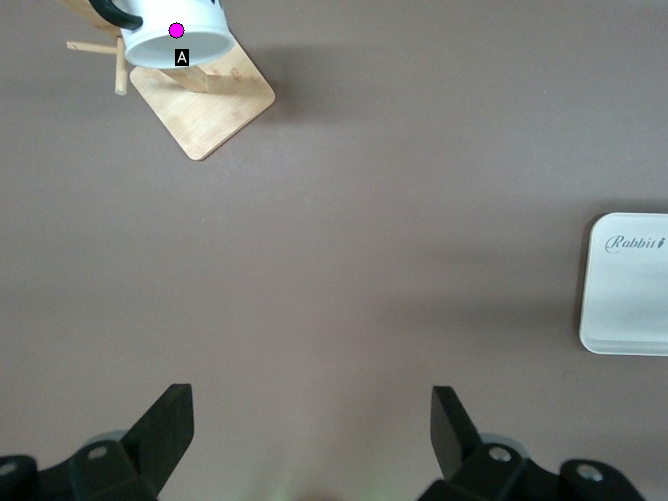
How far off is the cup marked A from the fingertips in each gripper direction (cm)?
left by 11.6cm, then up by 22.5cm, then forward by 17.2cm
